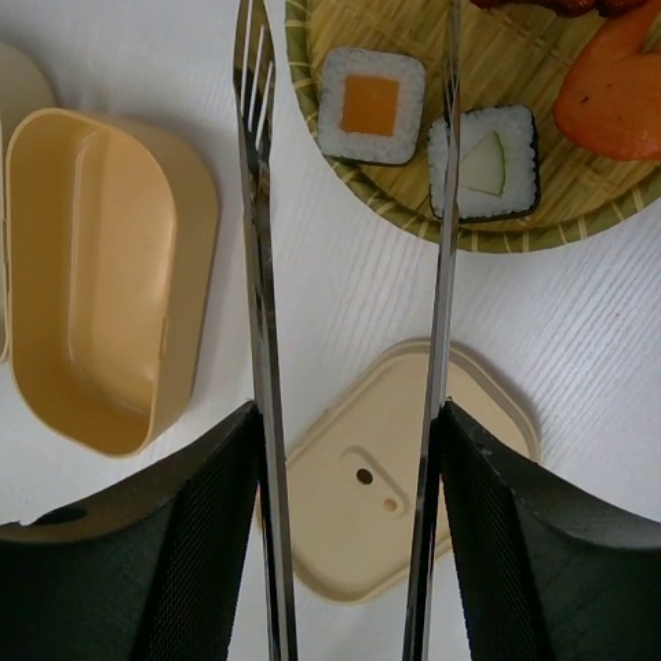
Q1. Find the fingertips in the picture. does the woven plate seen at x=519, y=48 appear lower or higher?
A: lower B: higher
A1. B

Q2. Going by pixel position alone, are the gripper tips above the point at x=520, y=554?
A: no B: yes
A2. B

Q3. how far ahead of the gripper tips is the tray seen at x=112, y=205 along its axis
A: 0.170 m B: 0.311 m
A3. A

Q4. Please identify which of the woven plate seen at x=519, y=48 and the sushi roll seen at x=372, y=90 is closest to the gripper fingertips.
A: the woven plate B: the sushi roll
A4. B

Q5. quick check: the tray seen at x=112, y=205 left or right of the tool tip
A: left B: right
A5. A

